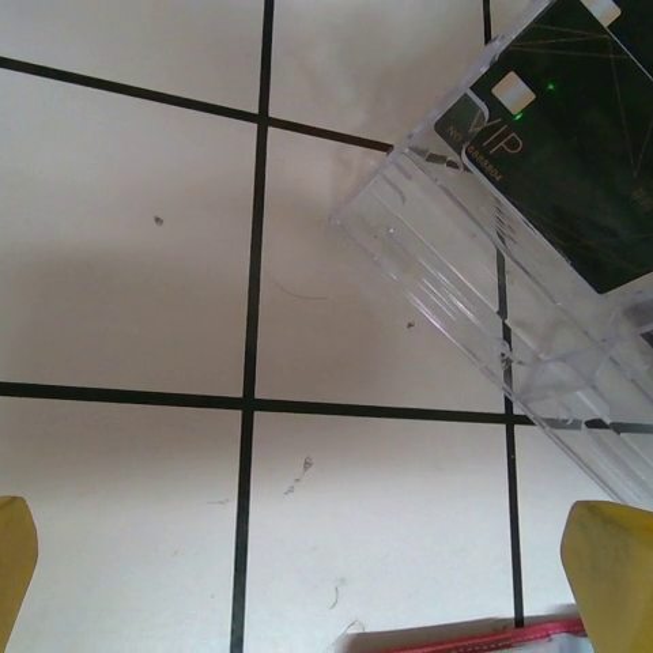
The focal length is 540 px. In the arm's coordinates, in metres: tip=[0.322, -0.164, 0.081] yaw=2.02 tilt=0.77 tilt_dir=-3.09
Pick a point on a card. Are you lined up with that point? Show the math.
Card: pixel (621, 150)
Where the gripper would land, going straight down: (213, 498)
Error right in the image ≈ 0.104 m
Error up in the image ≈ 0.100 m
Image right, in the arm's axes = (cos(yaw), sin(yaw)) = (cos(2.02), sin(2.02)) = (-0.434, 0.901)
Image up, in the arm's axes = (-sin(yaw), cos(yaw)) = (-0.901, -0.434)
Move = error right * image right + error up * image up = 0.104 * (-0.434, 0.901) + 0.100 * (-0.901, -0.434) = (-0.135, 0.050) m
Target = tip + move = (0.322, -0.164) + (-0.135, 0.050) = (0.187, -0.114) m
Distance to move = sqrt((-0.135)^2 + 0.050^2) = 0.144 m
Lined up (within 0.02 m)? 0.144 >= 0.02, so no
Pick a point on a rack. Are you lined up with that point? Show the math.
Rack: pixel (471, 287)
Where the gripper would land, going straight down: (213, 498)
Error right in the image ≈ 0.096 m
Error up in the image ≈ 0.076 m
Image right, in the arm's axes = (cos(yaw), sin(yaw)) = (cos(2.02), sin(2.02)) = (-0.434, 0.901)
Image up, in the arm's axes = (-sin(yaw), cos(yaw)) = (-0.901, -0.434)
Move = error right * image right + error up * image up = 0.096 * (-0.434, 0.901) + 0.076 * (-0.901, -0.434) = (-0.110, 0.054) m
Target = tip + move = (0.322, -0.164) + (-0.110, 0.054) = (0.212, -0.110) m
Distance to move = sqrt((-0.110)^2 + 0.054^2) = 0.123 m
Lined up (within 0.02 m)? 0.123 >= 0.02, so no
